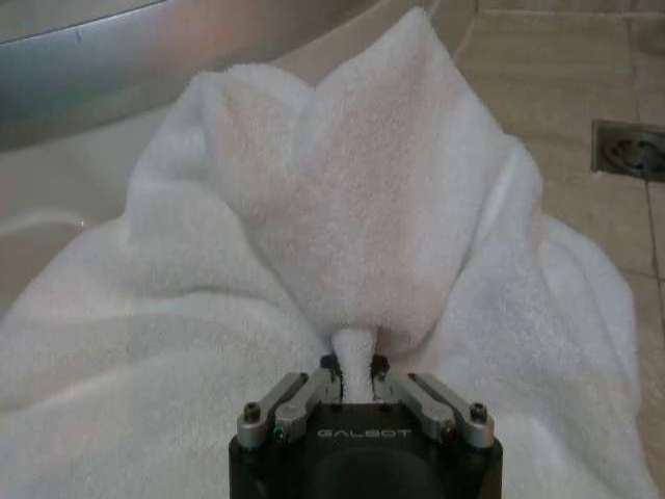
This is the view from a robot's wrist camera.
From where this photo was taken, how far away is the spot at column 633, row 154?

~660 mm

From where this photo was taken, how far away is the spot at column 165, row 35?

~259 mm

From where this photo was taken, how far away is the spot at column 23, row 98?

~255 mm

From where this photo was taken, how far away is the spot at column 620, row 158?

~660 mm

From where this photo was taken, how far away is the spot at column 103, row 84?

~259 mm

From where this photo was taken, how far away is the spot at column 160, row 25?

~258 mm

